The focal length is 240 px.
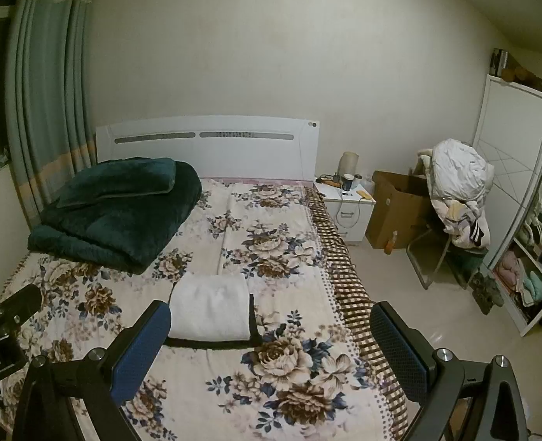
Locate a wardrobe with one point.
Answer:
[536,211]

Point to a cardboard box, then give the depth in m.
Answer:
(396, 211), 1.658 m

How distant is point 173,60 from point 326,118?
1145 mm

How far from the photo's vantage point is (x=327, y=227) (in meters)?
1.172

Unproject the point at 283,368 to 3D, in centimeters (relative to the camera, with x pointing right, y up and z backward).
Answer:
(3.3, -37.4, -52.8)

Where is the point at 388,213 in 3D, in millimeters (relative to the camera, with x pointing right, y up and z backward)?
(891, 58, -1678)

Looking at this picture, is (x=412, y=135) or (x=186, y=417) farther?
(x=412, y=135)

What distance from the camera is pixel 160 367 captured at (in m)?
0.490

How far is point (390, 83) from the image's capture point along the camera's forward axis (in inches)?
57.76

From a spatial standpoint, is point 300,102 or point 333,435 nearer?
point 333,435

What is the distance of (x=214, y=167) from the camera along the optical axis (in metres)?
1.594

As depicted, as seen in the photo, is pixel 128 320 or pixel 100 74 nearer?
pixel 128 320

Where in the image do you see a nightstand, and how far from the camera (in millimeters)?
[345, 207], 1606 millimeters

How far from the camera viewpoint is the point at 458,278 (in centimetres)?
159.2

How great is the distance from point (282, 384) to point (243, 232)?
2.259ft

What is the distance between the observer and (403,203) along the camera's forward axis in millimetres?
1615

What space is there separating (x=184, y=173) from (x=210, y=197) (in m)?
0.208

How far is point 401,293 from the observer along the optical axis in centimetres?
149.7

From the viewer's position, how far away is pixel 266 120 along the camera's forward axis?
4.973 feet

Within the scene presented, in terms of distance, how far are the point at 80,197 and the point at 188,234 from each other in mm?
543
